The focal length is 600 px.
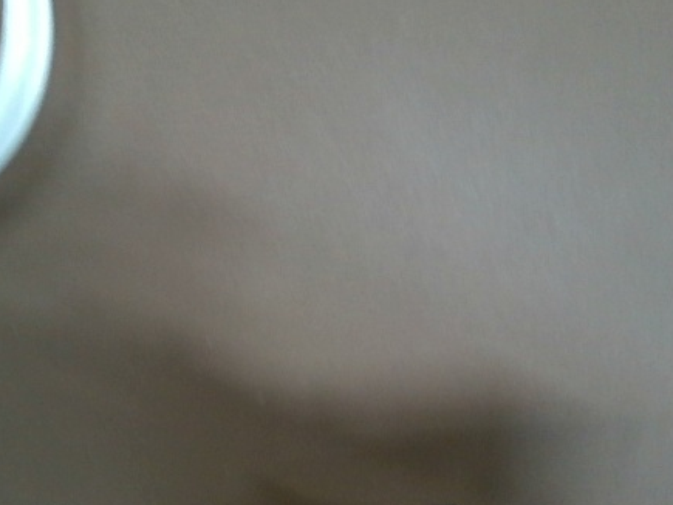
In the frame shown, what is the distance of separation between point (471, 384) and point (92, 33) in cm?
20.9

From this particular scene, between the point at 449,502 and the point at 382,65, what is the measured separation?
0.637 ft

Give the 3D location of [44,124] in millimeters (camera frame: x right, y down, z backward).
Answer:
(-109, -48, -220)

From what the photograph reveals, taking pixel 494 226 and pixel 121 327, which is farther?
pixel 494 226

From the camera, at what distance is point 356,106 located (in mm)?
239

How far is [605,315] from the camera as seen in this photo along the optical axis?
272 millimetres

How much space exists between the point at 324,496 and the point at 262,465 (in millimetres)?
32

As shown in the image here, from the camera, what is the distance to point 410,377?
10.26 inches

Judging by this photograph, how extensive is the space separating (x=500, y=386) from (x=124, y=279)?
169 millimetres

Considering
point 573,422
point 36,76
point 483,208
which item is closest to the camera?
point 36,76

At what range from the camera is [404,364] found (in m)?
0.26

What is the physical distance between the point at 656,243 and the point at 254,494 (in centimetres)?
20.8

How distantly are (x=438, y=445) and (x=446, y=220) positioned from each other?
0.331 feet

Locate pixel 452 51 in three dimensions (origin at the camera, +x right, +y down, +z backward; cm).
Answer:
(4.5, -7.7, -24.3)

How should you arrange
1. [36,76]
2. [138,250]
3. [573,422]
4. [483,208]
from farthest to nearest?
1. [573,422]
2. [483,208]
3. [138,250]
4. [36,76]

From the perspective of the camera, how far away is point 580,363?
0.899 feet

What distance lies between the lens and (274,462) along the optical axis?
0.26 m

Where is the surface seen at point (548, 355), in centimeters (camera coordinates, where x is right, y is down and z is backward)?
(9.4, 4.6, -27.1)

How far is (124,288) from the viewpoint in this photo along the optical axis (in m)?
0.23

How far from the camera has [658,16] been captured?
25.5 centimetres

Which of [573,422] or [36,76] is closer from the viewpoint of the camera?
[36,76]

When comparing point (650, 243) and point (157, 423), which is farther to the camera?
point (650, 243)

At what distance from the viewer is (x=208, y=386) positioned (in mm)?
246
